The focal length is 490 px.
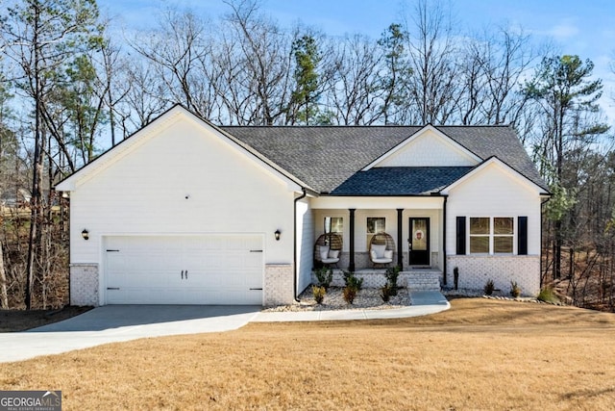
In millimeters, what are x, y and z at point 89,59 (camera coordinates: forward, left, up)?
(28172, 12578, 8441)

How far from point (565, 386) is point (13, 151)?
33.4m

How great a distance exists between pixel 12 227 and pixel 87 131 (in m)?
7.49

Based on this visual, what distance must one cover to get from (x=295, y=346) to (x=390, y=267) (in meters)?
11.0

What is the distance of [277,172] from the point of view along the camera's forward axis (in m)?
14.6

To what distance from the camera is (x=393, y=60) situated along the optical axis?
118 feet

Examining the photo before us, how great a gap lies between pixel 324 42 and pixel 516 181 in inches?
933

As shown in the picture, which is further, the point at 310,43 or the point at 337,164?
the point at 310,43

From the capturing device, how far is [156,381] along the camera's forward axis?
652cm

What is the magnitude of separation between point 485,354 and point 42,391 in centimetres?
646

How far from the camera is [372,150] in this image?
70.3 feet

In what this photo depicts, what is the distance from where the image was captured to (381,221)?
1972 cm

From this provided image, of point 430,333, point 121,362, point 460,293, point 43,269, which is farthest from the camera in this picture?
point 43,269

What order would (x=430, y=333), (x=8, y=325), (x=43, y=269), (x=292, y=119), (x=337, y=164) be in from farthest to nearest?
(x=292, y=119)
(x=43, y=269)
(x=337, y=164)
(x=8, y=325)
(x=430, y=333)

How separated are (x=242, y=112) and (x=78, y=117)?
451 inches

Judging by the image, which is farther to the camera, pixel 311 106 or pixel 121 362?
pixel 311 106

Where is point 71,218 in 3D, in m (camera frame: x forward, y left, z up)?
(15.02, 7.27, -0.41)

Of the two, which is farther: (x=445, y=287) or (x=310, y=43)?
(x=310, y=43)

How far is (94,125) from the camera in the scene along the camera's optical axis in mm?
30719

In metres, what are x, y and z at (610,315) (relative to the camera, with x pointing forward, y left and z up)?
(14.17, -8.81, -3.18)

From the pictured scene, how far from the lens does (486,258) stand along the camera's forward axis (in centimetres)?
1712

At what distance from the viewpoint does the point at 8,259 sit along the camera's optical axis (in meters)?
25.5

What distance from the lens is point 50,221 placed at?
24.1 meters
